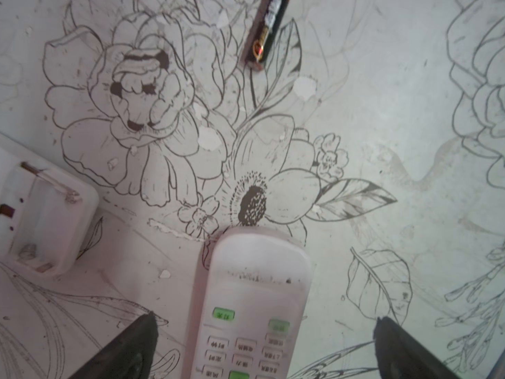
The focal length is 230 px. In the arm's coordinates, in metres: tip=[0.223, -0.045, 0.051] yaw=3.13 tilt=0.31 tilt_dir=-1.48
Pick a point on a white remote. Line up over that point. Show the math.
White remote: pixel (260, 276)
Going straight down, the gripper lands at: (263, 290)
Error right in the picture ≈ -0.001 m
Error up in the picture ≈ 0.008 m
Picture right, in the arm's axes = (cos(yaw), sin(yaw)) = (cos(3.13), sin(3.13)) = (-1.000, 0.012)
Picture up, in the arm's axes = (-sin(yaw), cos(yaw)) = (-0.012, -1.000)
Move = error right · picture right + error up · picture up = -0.001 · (-1.000, 0.012) + 0.008 · (-0.012, -1.000) = (0.001, -0.008) m
Goal = tip + move = (0.223, -0.045) + (0.001, -0.008) = (0.224, -0.053) m
Length of the move = √(0.001² + (-0.008)²) = 0.008 m
Lined up before moving (within 0.02 m)? 0.008 < 0.02, so yes
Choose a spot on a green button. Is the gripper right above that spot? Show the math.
Green button: pixel (239, 378)
Going straight down, the gripper lands at: (263, 290)
Error right in the picture ≈ -0.013 m
Error up in the picture ≈ -0.051 m
Picture right, in the arm's axes = (cos(yaw), sin(yaw)) = (cos(3.13), sin(3.13)) = (-1.000, 0.012)
Picture up, in the arm's axes = (-sin(yaw), cos(yaw)) = (-0.012, -1.000)
Move = error right · picture right + error up · picture up = -0.013 · (-1.000, 0.012) + (-0.051) · (-0.012, -1.000) = (0.014, 0.051) m
Goal = tip + move = (0.223, -0.045) + (0.014, 0.051) = (0.237, 0.006) m
Length of the move = √(0.014² + 0.051²) = 0.053 m
Lined up (within 0.02 m)? 0.053 ≥ 0.02, so no
